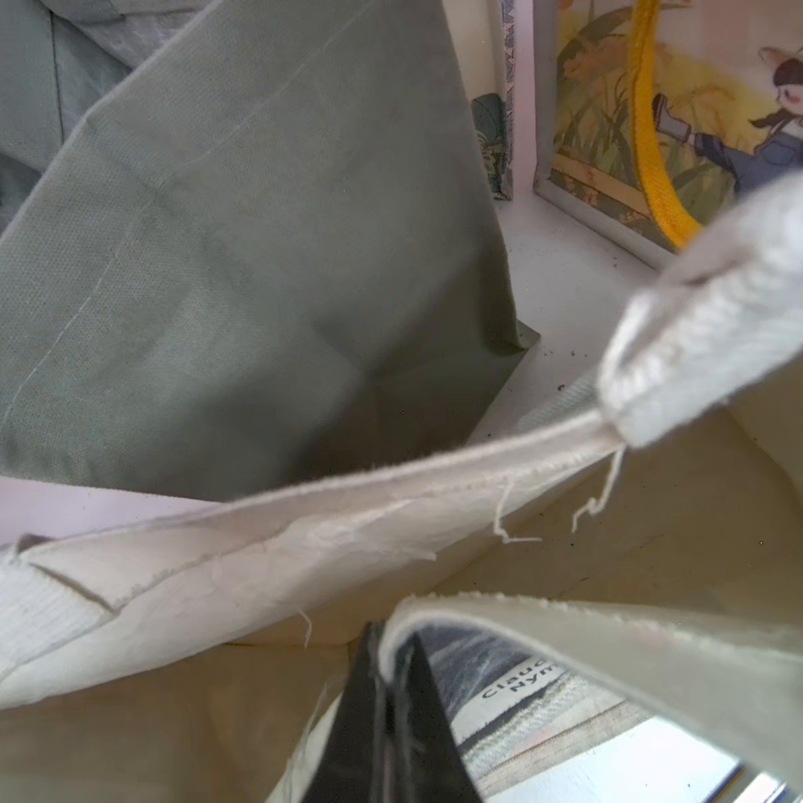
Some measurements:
From the wrist camera view, how far is the grey-green bag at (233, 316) from the fingertips?
Answer: 133mm
